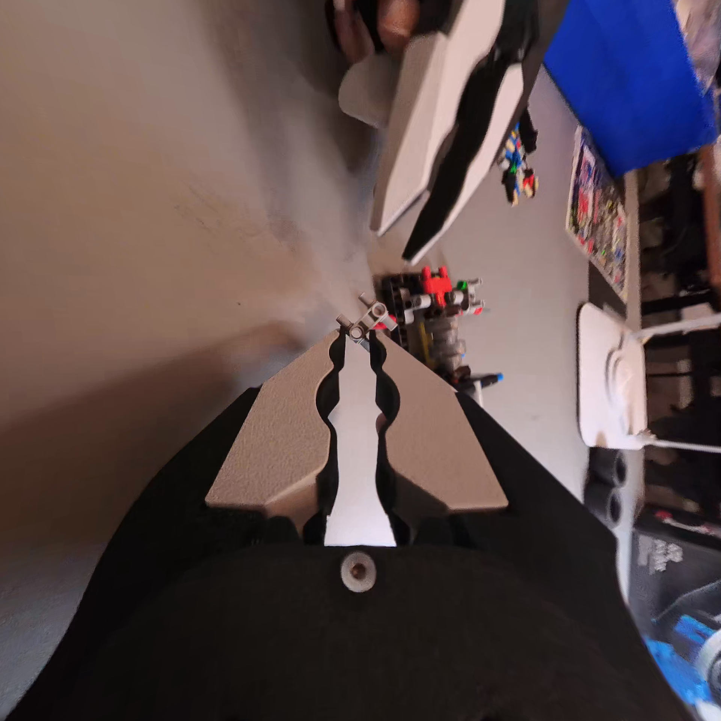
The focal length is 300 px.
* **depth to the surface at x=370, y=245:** 19.4 cm
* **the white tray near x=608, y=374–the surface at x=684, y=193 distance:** 171.7 cm
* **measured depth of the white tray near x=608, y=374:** 38.0 cm
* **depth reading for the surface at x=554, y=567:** 5.4 cm
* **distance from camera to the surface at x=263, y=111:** 16.1 cm
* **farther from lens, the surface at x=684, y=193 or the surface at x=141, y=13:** the surface at x=684, y=193
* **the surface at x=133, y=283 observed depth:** 12.4 cm
